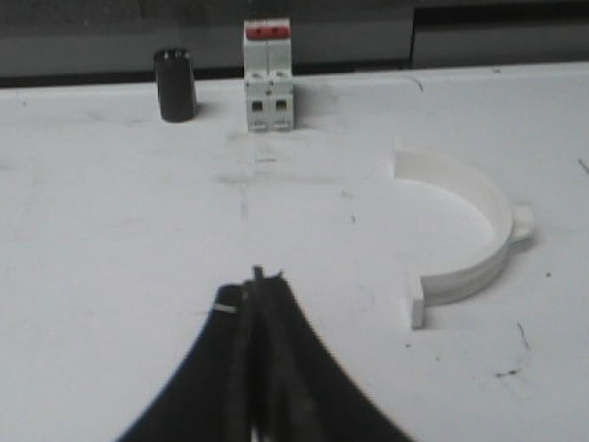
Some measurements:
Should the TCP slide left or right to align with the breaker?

right

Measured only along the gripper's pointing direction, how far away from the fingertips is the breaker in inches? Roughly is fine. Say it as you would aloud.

fifteen inches

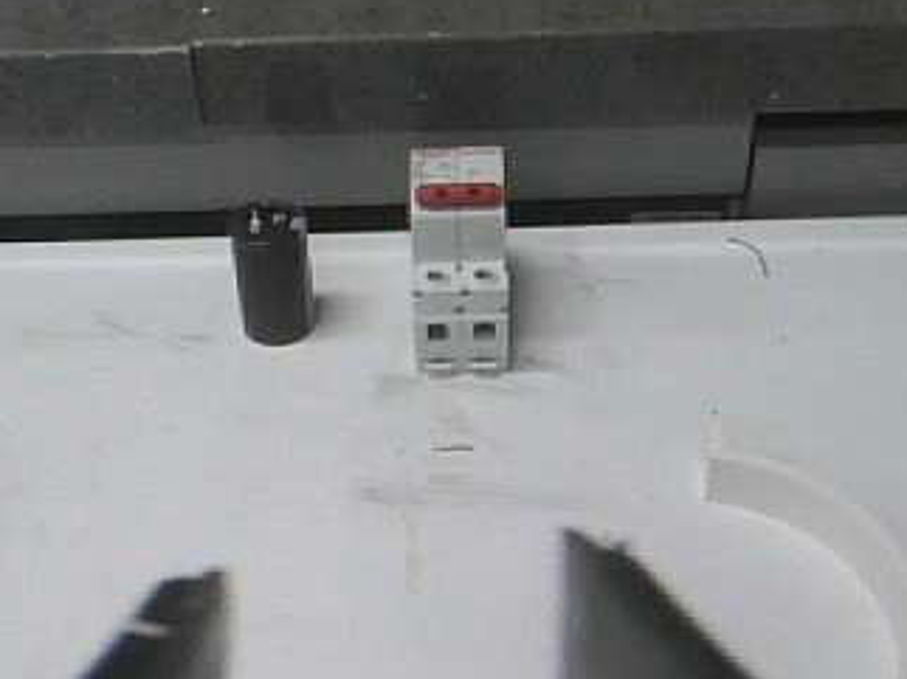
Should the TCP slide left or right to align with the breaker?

right

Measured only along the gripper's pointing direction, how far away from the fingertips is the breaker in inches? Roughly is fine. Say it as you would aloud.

fifteen inches

